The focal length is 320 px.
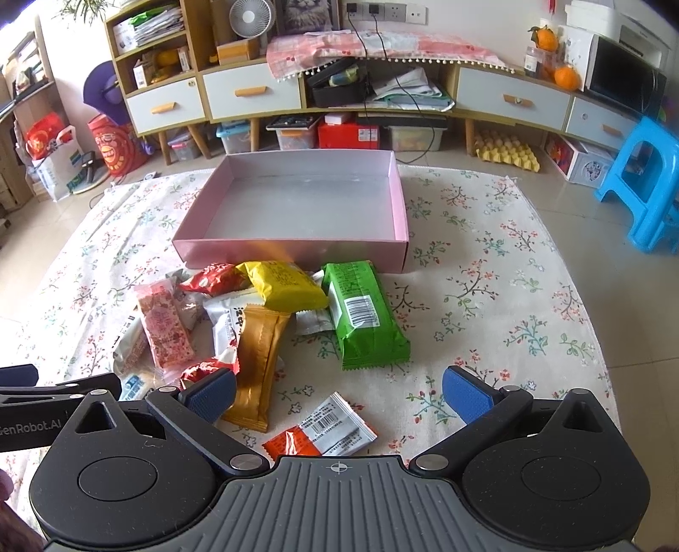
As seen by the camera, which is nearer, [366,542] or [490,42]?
[366,542]

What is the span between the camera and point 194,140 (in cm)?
113.9

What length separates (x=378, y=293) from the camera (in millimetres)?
259

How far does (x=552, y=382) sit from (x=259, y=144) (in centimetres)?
128.0

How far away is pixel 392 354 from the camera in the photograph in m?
0.245

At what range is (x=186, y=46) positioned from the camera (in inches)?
33.90

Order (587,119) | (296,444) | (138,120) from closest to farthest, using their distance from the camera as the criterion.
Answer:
(296,444) → (587,119) → (138,120)

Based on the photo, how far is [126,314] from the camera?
304 mm

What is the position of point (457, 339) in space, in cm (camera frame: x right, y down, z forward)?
(10.7, 4.3, 27.3)

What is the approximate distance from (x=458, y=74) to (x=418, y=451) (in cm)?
110.1

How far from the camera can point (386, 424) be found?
230 millimetres

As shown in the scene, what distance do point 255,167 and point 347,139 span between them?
0.761m

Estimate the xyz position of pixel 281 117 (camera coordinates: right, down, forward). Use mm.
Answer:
(-224, -664, 1059)

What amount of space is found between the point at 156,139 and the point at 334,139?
829 millimetres

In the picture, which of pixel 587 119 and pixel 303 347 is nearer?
pixel 303 347

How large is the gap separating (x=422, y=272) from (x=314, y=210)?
0.531 ft

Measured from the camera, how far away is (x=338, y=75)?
862 mm

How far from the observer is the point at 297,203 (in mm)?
405

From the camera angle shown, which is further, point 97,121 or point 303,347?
point 97,121

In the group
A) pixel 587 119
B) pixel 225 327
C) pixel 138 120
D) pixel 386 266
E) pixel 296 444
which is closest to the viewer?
pixel 296 444

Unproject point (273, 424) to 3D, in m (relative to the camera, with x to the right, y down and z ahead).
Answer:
(-0.053, 0.104, 0.233)

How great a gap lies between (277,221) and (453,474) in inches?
14.45

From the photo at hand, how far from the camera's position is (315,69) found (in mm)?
870
